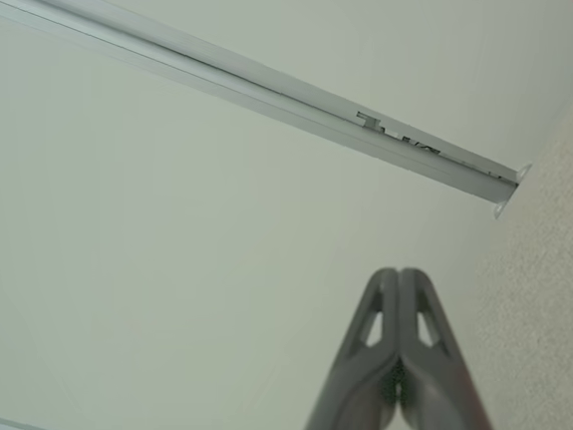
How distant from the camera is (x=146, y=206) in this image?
86.6 cm

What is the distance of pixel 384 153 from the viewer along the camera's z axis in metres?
0.731

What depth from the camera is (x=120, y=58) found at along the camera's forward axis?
2.417 feet

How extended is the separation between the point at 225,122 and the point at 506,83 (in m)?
0.401

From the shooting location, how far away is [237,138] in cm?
76.6

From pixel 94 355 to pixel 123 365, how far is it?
0.193ft

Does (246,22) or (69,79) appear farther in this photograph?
(69,79)

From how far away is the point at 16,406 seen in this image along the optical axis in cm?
125.5

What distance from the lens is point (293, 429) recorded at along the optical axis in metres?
1.143

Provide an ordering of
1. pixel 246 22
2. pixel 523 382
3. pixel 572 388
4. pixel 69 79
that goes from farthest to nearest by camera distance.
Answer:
1. pixel 69 79
2. pixel 246 22
3. pixel 523 382
4. pixel 572 388

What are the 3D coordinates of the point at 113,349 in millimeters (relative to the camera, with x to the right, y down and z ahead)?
(-346, 276, 1082)

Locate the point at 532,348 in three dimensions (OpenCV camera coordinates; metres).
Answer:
(0.146, 0.080, 0.267)

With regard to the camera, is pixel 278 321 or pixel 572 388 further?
pixel 278 321

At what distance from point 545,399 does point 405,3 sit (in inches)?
20.67

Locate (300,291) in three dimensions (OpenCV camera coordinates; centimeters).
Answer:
(2.5, 13.9, 90.6)

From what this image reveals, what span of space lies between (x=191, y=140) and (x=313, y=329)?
414 mm

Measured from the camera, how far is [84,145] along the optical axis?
82.5 cm

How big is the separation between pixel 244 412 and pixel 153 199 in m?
0.560

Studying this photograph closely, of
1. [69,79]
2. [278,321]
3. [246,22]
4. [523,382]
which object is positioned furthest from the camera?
[278,321]

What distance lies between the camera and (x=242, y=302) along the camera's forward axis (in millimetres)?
946

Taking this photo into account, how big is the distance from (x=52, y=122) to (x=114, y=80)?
0.127 m

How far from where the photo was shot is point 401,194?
757mm
